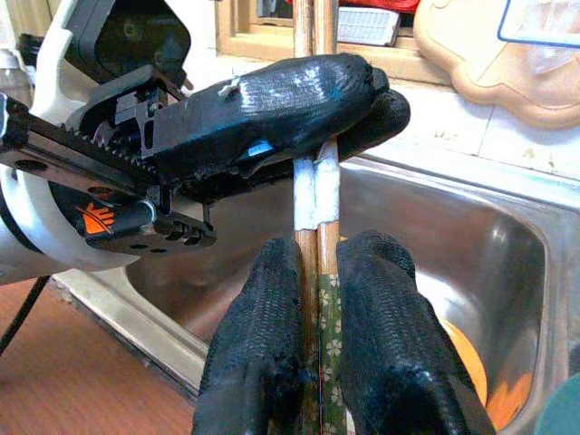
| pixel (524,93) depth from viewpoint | 448 mm |
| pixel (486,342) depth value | 405 mm |
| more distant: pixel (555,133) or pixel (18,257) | pixel (555,133) |
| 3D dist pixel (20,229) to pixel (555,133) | 558 mm |
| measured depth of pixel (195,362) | 229 mm |
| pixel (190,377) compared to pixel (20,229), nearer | pixel (20,229) |
